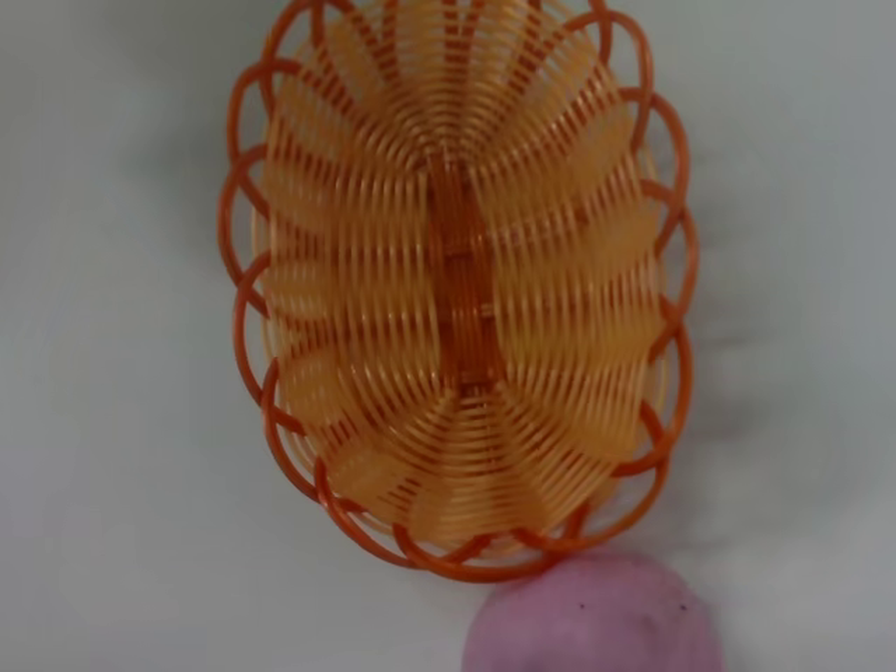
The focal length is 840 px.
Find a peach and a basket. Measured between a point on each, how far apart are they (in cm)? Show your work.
Peach: at (595, 616), depth ~ 19.3 cm
Basket: at (455, 280), depth ~ 25.5 cm
Offset in the image plane ~ 8.6 cm
Depth offset = 25.5 - 19.3 = 6.2 cm
Distance = sqrt(offset in the image plane**2 + depth offset**2) = sqrt(8.6**2 + 6.2**2) = 10.6 cm
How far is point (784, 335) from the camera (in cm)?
25.5
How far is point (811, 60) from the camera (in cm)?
27.8
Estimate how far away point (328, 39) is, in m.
0.250
